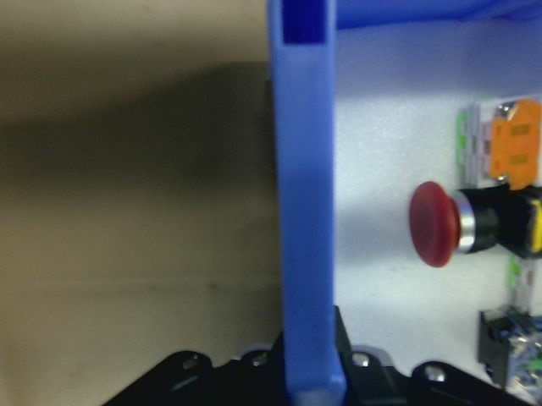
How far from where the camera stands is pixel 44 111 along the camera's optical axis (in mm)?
224

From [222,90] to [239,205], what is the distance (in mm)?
71

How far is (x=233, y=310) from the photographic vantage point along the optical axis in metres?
0.271

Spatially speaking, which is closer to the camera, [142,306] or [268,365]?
[268,365]

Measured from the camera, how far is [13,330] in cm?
25.6

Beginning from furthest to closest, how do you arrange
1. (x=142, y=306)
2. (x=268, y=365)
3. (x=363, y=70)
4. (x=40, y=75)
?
(x=142, y=306) → (x=40, y=75) → (x=363, y=70) → (x=268, y=365)

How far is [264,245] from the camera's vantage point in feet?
0.855

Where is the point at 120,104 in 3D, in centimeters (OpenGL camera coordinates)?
(-8.9, 5.8, -22.7)

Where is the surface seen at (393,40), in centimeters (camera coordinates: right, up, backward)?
(5.3, 7.3, -17.5)

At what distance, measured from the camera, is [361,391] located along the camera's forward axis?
0.099 metres

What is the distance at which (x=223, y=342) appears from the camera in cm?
27.6

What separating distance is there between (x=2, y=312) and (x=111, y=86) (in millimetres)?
163

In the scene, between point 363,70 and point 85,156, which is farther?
point 85,156

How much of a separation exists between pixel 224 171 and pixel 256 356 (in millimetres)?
148

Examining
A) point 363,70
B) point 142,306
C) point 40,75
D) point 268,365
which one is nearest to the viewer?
point 268,365

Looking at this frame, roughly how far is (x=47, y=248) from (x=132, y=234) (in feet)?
0.173

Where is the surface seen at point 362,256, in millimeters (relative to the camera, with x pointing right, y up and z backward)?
(46, -28, -202)

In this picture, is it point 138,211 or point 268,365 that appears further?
point 138,211

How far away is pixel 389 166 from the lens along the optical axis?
191 millimetres

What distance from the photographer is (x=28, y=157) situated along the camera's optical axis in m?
0.229

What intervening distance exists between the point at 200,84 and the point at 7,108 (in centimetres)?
10.9

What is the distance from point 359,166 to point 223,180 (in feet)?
0.302

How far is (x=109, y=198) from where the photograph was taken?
241 mm
